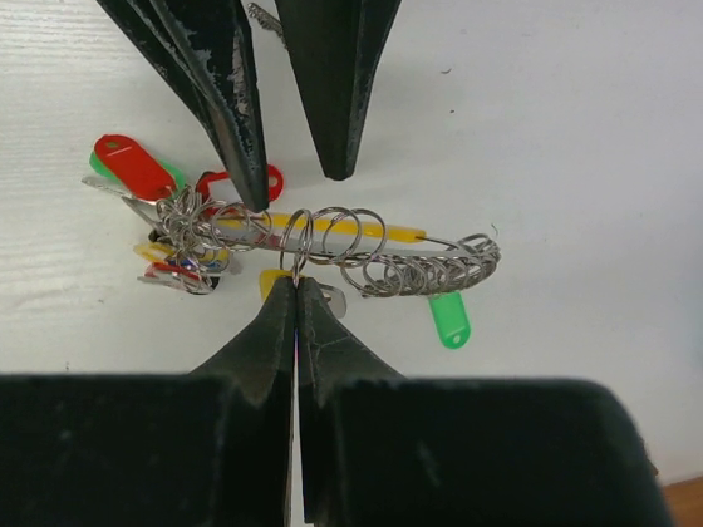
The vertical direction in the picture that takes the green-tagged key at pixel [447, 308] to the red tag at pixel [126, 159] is up.
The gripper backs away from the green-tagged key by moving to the left.
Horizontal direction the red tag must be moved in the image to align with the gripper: right.
